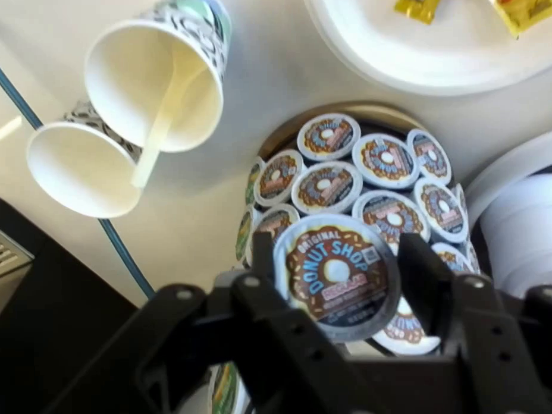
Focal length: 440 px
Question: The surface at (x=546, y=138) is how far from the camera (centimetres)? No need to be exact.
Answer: 38 centimetres

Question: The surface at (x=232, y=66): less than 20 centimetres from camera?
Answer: No

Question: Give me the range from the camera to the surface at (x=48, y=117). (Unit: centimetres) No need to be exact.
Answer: 43 centimetres

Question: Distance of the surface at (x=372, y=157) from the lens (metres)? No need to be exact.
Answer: 0.31 metres

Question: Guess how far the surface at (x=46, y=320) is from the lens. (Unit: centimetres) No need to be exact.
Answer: 51 centimetres

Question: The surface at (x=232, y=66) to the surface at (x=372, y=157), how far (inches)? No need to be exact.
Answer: 6 inches

